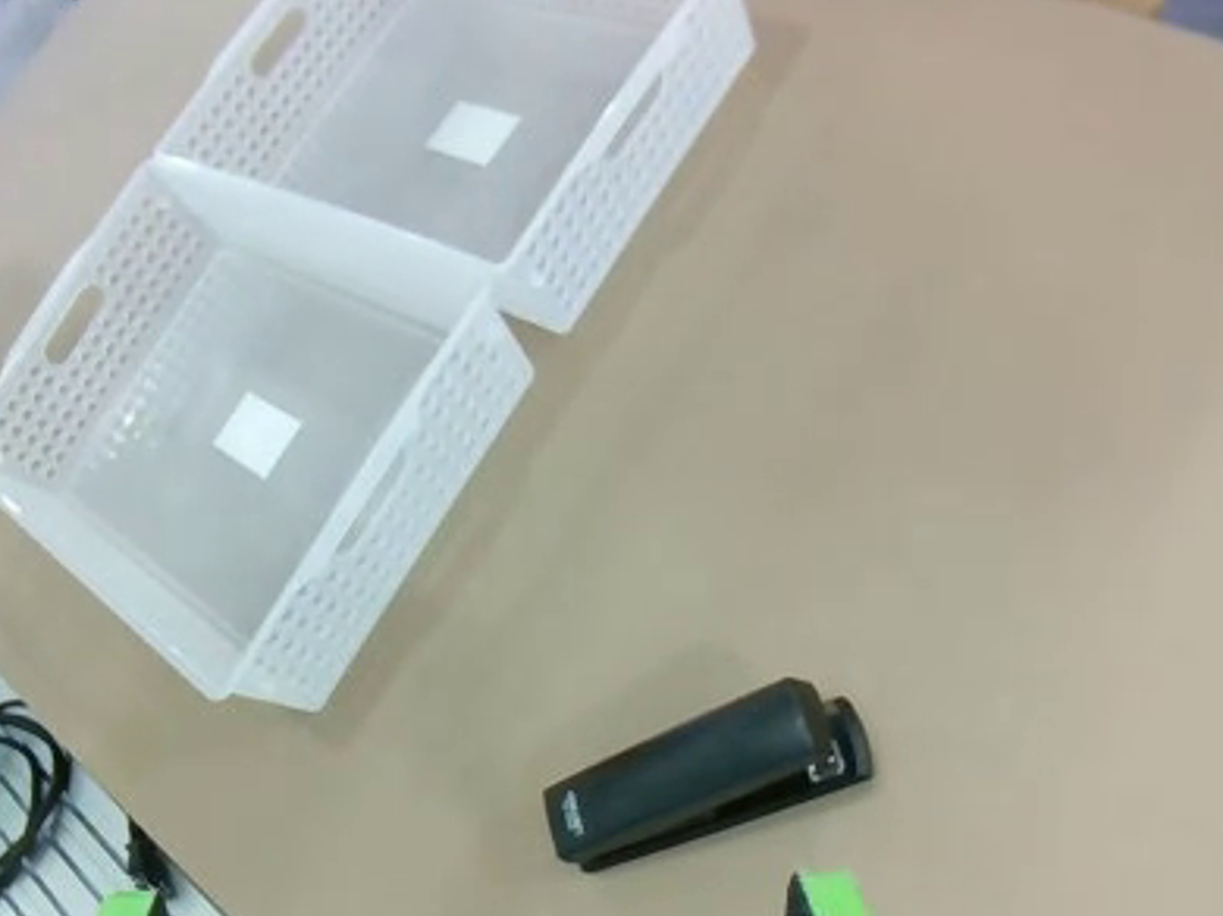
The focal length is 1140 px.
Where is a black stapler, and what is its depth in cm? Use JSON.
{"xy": [710, 773], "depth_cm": 38.2}
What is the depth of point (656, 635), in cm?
46.1
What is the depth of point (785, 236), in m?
0.492
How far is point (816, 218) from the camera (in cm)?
48.6
